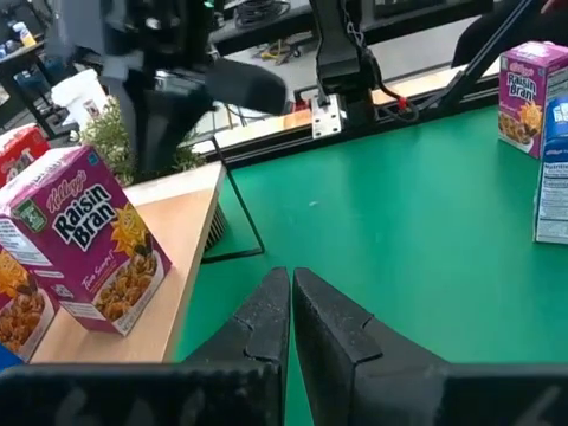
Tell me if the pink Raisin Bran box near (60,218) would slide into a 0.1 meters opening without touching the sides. Yep.
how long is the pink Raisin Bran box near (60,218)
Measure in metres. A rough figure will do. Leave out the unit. 0.13
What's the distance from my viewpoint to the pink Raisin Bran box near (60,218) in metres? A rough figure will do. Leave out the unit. 0.24
